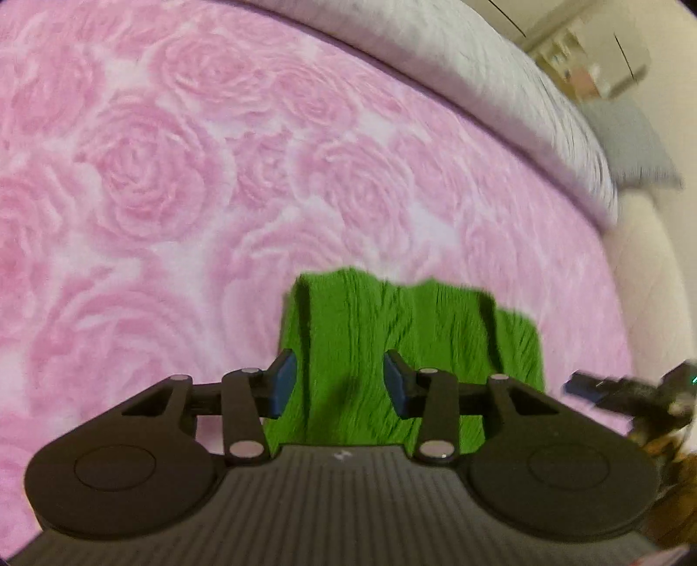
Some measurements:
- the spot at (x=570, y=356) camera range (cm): 42.5
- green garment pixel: (x=392, y=331)
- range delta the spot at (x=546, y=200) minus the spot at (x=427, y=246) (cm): 30.1
